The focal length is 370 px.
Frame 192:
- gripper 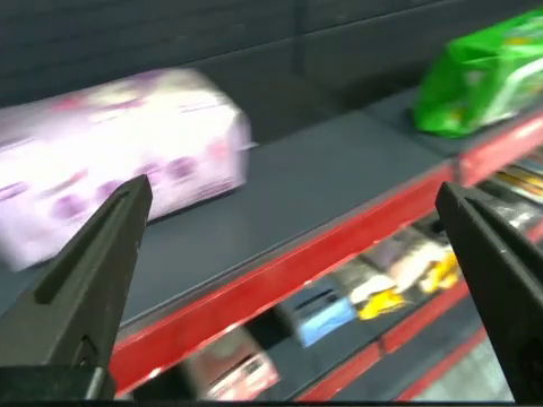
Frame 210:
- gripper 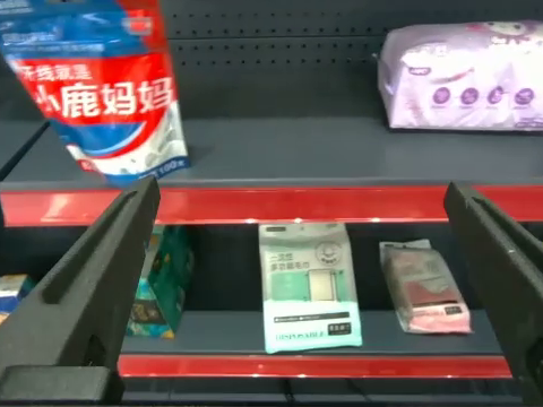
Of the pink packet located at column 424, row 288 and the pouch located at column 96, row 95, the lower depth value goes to the pouch.
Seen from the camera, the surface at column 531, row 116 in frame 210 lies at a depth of 42.3 cm.
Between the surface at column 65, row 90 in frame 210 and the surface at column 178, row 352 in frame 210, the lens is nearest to the surface at column 65, row 90 in frame 210.
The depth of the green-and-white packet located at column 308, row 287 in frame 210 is 71.2 cm.
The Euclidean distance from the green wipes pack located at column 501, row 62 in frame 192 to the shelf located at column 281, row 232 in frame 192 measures 28.0 cm.
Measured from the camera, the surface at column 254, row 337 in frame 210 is 74.0 cm away.
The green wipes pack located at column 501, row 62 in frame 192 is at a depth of 37.4 cm.
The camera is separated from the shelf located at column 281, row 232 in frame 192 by 34.4 cm.
